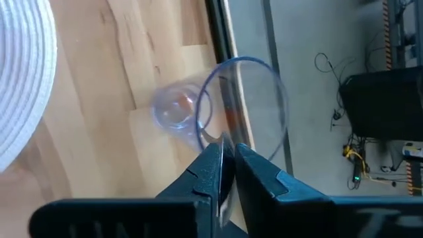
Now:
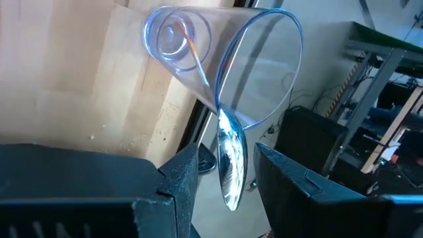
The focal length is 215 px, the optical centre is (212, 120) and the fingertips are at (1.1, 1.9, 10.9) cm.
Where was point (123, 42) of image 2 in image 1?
[147, 132]
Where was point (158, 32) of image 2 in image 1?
[163, 110]
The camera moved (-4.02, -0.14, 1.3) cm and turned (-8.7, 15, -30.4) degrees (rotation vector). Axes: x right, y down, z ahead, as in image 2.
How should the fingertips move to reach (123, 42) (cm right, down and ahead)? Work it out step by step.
In image 1: (147, 132)
Lens distortion: small
Without the rotation = (147, 132) rotated by (8.7, -15, 30.4) degrees = (92, 44)
Parallax in x = 92 - 123 = -31 px
Pixels from centre = 92 - 212 = -120 px
Depth = (focal length * move right - pixels from centre * move ahead) / parallax = (215 * (-4.02) - (-120) * 1.3) / (-31) = (-864.3 - (-156)) / (-31) = -708.3 / (-31) = 22.8 cm
Right of the camera = (x - centre x) * depth / focal length = (123 - 212) * 22.8 / 215 = -9.4 cm
Down from the camera = (y - centre y) * depth / focal length = (42 - 120) * 22.8 / 215 = -8.3 cm
From the fingertips = (right, down, depth) - fingertips = (-9.4, -8.3, 22.8) - (1.1, 1.9, 10.9) = (-10.5, -10.2, 11.9) cm
Would the fingertips close on that exact spot? no
